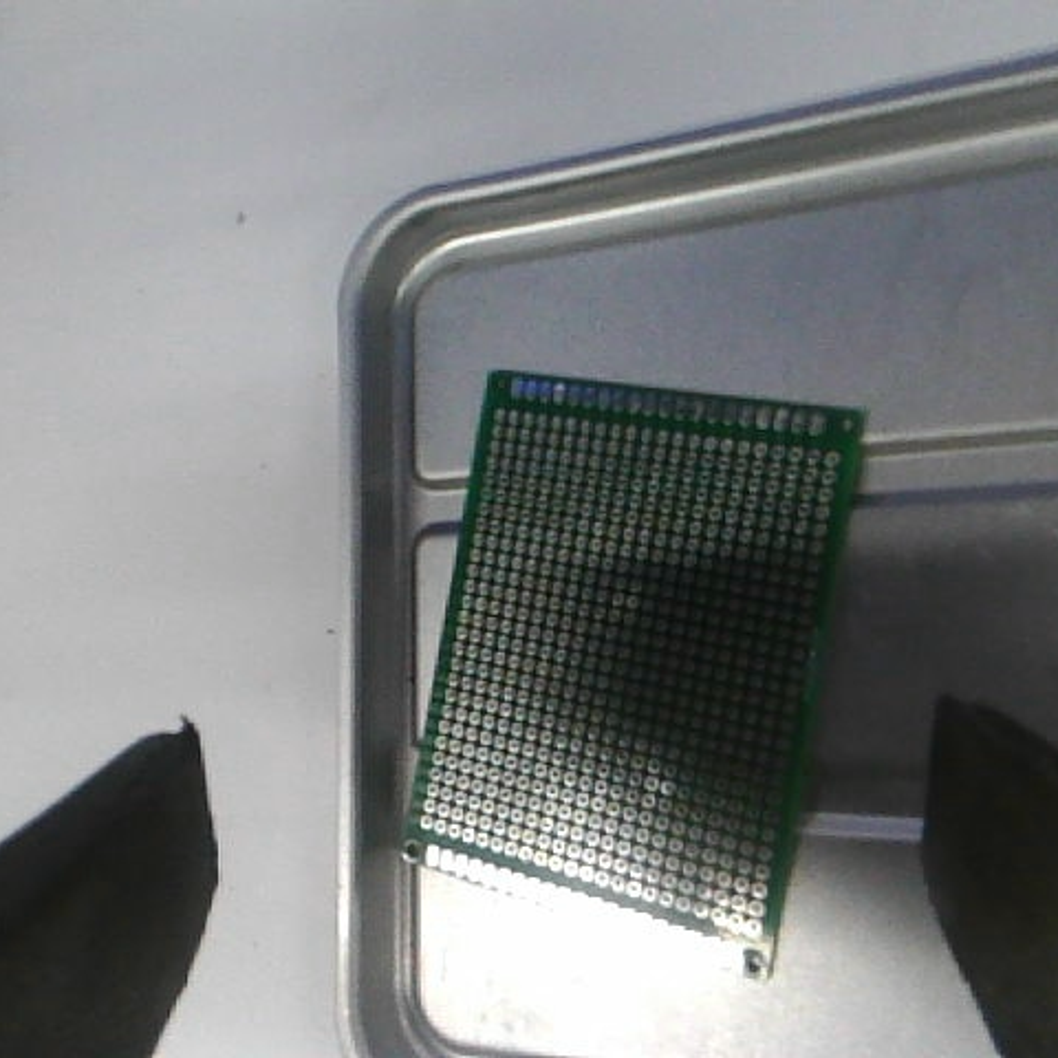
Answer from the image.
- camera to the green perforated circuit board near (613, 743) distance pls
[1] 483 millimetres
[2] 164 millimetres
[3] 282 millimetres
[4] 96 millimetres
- 2
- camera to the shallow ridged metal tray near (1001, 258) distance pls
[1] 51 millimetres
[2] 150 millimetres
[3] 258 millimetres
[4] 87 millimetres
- 2
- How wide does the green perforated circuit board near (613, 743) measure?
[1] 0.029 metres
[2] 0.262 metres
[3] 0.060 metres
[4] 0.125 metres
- 3
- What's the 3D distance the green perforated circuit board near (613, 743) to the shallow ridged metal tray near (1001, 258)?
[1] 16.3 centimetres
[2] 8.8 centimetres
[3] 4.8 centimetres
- 2
